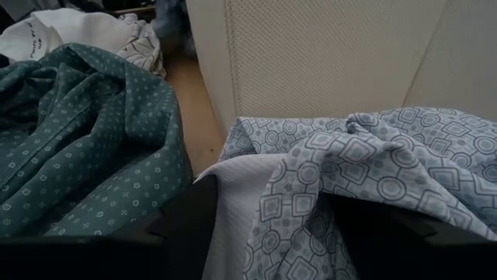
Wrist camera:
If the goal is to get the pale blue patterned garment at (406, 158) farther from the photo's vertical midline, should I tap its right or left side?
Left.
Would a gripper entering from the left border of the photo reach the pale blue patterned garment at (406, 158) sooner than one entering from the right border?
No.
